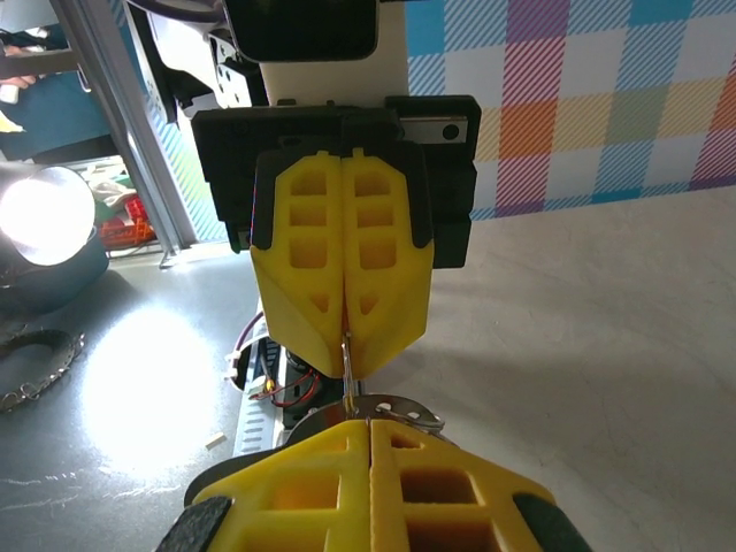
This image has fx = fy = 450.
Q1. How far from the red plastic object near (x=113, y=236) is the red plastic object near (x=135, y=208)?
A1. approximately 7.4 cm

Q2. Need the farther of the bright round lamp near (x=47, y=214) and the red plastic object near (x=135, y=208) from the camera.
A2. the red plastic object

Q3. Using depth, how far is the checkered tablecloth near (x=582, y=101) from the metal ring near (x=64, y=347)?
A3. approximately 82.3 cm

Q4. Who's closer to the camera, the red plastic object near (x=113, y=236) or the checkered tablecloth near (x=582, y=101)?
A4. the checkered tablecloth

